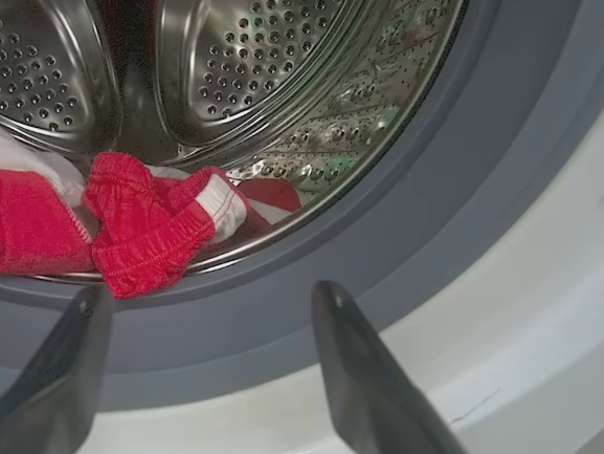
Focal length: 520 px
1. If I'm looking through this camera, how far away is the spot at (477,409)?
0.259 m
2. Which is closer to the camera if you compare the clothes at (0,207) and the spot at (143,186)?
the clothes at (0,207)
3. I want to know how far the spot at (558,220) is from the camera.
0.205 m
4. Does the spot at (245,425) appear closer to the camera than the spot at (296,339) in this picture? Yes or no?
no
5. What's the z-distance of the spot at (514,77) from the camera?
0.175 m
